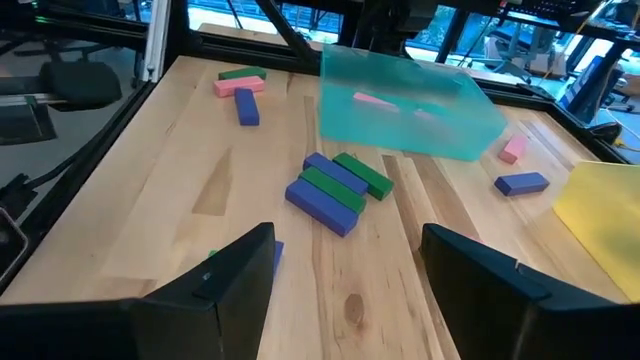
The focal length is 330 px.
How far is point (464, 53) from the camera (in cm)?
325.5
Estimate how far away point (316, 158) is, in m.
0.375
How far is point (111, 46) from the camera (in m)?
0.540
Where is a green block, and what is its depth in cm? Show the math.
Location: (381, 185)
Endpoints: (338, 155), (388, 193)
Size in the image = √((388 - 338)² + (193 - 155)²) = 63 px
True size ≈ 7.4 cm
Depth = focal length · true size / size in the image = 330 · 7.4 / 63 = 38.8 cm
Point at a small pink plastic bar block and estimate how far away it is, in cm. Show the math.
Location: (225, 86)
Endpoints: (214, 89), (264, 83)
Size in the image = √((264 - 214)² + (89 - 83)²) = 50 px
True size ≈ 7.7 cm
Depth = focal length · true size / size in the image = 330 · 7.7 / 50 = 50.8 cm
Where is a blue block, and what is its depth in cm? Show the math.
Location: (338, 218)
Endpoints: (289, 185), (353, 227)
Size in the image = √((353 - 289)² + (227 - 185)²) = 77 px
True size ≈ 7.8 cm
Depth = focal length · true size / size in the image = 330 · 7.8 / 77 = 33.4 cm
